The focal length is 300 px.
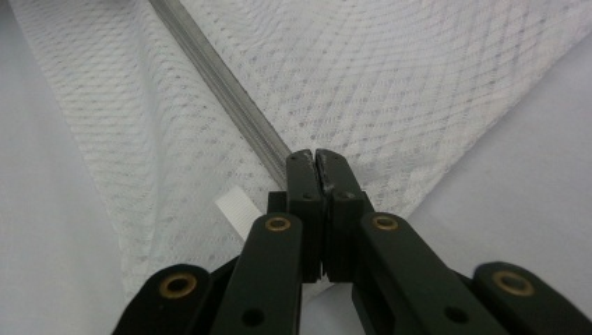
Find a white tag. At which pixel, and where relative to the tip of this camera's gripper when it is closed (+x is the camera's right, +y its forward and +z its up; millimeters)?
(238, 210), offset (-26, -21, -6)

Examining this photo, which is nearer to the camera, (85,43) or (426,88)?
(426,88)

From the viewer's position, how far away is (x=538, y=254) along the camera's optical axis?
9.3 cm

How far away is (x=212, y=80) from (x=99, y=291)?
94 mm

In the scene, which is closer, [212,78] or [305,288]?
[305,288]

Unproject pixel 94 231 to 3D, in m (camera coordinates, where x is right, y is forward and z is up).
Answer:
(-0.083, 0.125, -0.026)

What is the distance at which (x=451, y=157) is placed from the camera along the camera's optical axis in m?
0.11

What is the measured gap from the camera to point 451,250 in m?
0.10

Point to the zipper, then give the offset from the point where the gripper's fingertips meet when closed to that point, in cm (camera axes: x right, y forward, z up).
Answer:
(215, 77), offset (-4.4, 2.0, 4.6)

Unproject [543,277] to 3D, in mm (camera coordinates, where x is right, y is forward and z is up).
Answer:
(75, 91, -33)

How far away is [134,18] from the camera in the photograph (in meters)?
0.17

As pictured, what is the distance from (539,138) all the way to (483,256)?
5.0 centimetres

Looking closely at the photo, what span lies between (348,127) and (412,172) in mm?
30

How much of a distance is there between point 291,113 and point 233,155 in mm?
27

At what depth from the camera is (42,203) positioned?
0.447 ft

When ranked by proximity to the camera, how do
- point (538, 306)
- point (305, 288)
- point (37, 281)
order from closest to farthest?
1. point (538, 306)
2. point (305, 288)
3. point (37, 281)

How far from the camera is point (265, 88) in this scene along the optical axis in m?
0.12

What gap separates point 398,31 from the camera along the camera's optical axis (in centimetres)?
14.3

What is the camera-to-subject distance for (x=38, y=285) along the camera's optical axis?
11.8 cm
